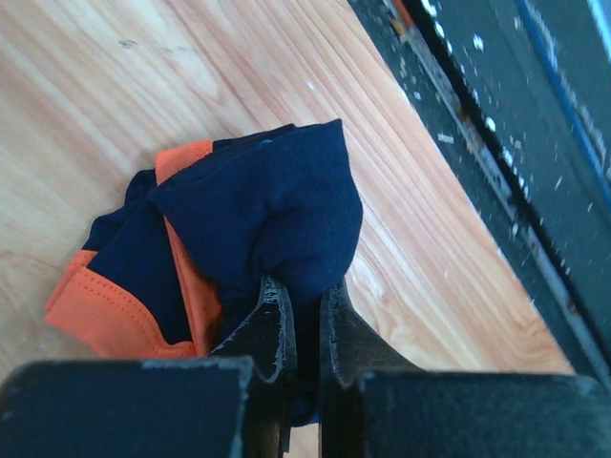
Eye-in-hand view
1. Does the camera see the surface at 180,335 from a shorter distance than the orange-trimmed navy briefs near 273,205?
No
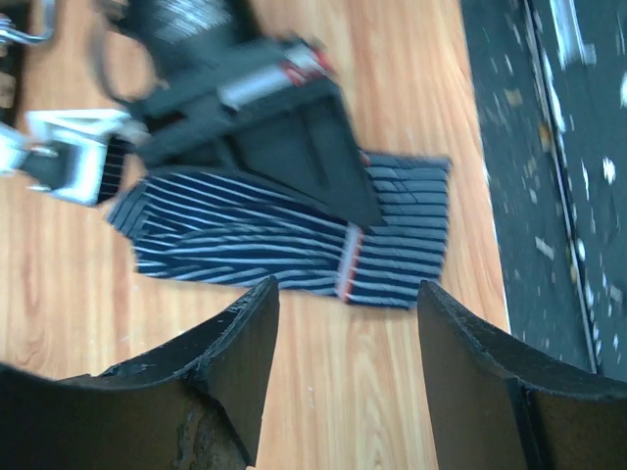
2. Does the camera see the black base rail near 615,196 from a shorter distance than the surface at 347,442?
Yes
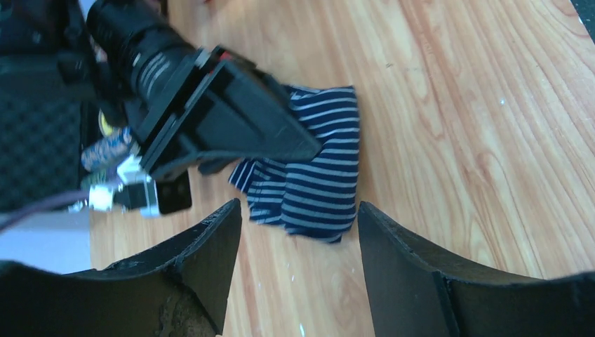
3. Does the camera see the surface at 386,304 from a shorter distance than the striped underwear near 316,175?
Yes
